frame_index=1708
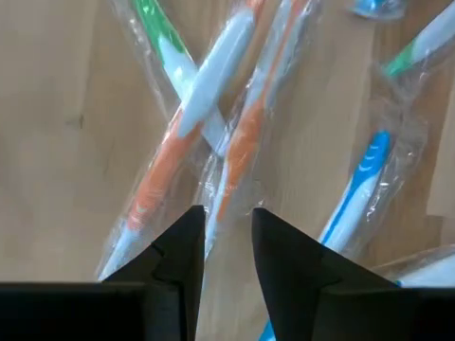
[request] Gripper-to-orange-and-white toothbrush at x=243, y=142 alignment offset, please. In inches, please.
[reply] right by 0.4 inches / up by 0.7 inches
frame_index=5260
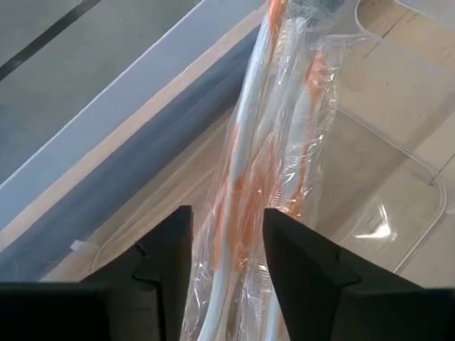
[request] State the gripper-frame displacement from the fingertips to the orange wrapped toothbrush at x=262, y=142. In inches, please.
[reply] right by 0.6 inches / up by 0.9 inches / forward by 1.1 inches
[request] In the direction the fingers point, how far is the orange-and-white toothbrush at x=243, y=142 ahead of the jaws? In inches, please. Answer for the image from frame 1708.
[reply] around 1.9 inches
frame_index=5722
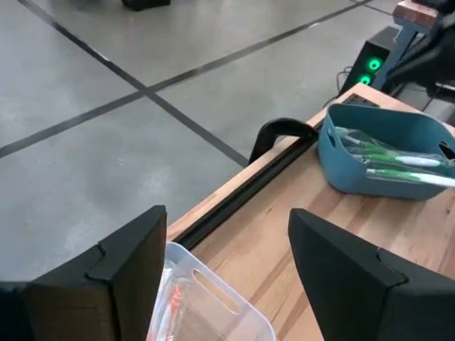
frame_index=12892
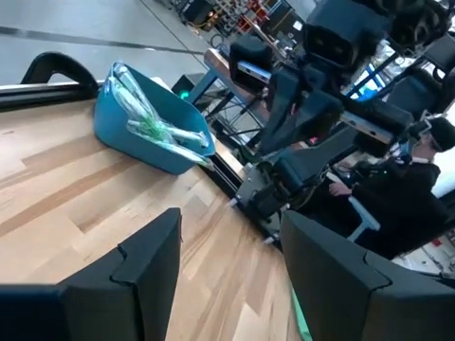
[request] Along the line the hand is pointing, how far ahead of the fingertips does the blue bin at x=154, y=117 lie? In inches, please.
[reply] around 16.6 inches
